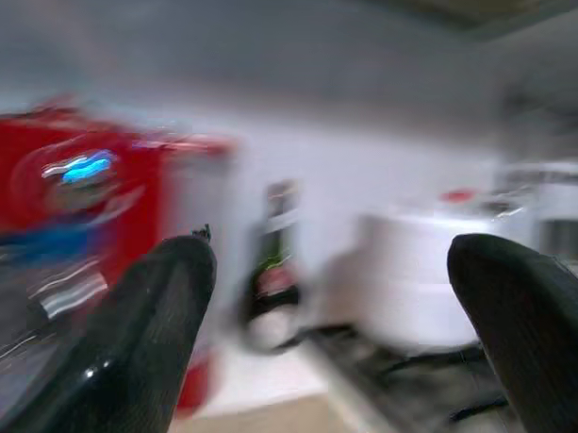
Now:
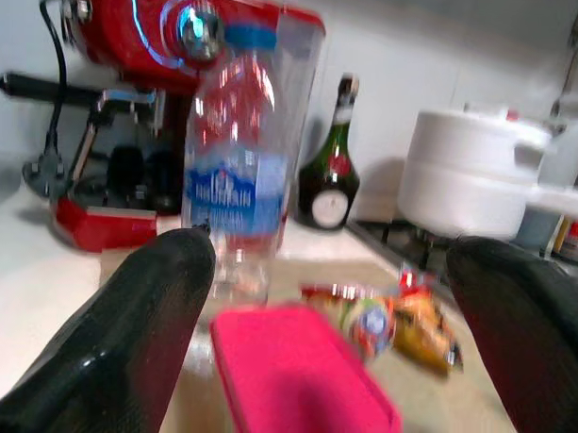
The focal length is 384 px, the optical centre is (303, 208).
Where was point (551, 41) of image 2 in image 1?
[487, 118]
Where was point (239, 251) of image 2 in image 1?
out of view
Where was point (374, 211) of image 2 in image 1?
[334, 313]
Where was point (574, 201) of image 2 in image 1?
hidden
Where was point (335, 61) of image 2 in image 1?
[270, 166]
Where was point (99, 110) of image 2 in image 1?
out of view
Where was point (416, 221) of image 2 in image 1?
[371, 332]
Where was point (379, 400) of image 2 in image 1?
out of view
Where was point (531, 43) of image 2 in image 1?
[468, 122]
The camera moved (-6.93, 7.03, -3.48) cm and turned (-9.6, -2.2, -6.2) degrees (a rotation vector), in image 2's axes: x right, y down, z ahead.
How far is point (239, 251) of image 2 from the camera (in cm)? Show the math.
In image 1: out of view, so can't triangulate
Depth ~ 22.1 cm
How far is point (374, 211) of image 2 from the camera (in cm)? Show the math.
In image 1: (334, 313)
Lens distortion: small
Corrected for the turn = (334, 313) rotated by (9.6, 2.2, 6.2) degrees = (340, 250)
Parallax in y = 250 - 211 = 39 px
Pixels from centre = 250 - 208 = 42 px
Depth = (focal length * move down - pixels from centre * move ahead) / parallax = (384 * 7.03 - 42 * (-3.48)) / 39 = (2699.52 - (-146.16)) / 39 = 2845.68 / 39 = 73.0 cm
